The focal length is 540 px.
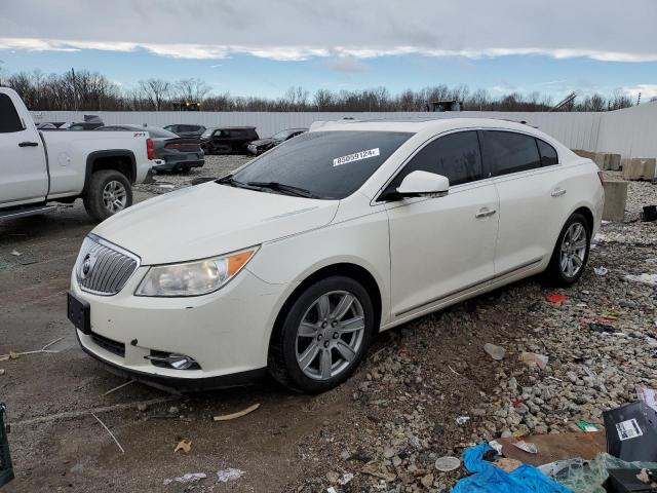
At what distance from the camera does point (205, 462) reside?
274cm

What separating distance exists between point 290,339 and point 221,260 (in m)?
0.59

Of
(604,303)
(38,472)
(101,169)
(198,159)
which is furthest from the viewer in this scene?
(198,159)

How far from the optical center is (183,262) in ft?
9.38

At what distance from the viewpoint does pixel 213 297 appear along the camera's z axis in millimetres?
2795

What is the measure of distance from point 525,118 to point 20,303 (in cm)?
3454

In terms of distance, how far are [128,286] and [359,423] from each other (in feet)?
4.92

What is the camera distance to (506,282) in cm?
453

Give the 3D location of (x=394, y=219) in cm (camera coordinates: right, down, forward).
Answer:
(43, -18, 349)

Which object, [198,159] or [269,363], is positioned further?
[198,159]

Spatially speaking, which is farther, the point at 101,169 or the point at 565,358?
the point at 101,169

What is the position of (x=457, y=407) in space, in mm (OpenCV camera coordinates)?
(774, 965, 3217)

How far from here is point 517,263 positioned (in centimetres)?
450

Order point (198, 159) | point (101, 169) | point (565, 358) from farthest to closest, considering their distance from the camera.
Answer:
point (198, 159) → point (101, 169) → point (565, 358)

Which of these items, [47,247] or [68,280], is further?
[47,247]

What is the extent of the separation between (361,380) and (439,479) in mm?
983

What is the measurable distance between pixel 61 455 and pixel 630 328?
4.20m

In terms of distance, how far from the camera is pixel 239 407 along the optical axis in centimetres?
323

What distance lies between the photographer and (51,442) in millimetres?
2918

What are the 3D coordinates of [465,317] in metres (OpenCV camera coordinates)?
(1.16, 0.60, 4.52)

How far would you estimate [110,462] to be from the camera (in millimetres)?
2742

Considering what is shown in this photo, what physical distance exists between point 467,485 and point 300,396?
1233 mm

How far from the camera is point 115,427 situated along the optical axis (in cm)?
304
